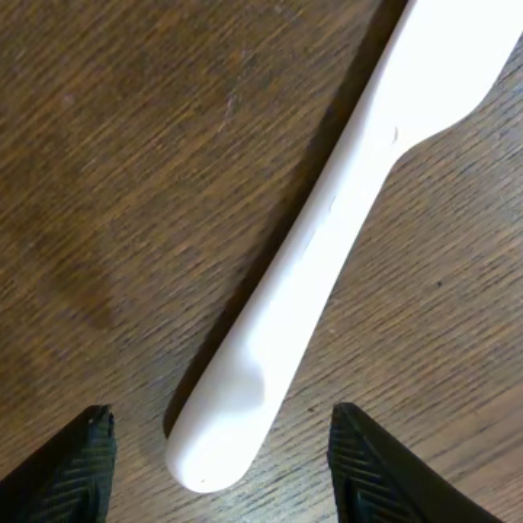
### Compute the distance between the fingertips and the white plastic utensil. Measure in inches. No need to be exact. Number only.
3

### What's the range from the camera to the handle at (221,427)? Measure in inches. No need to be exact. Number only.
4

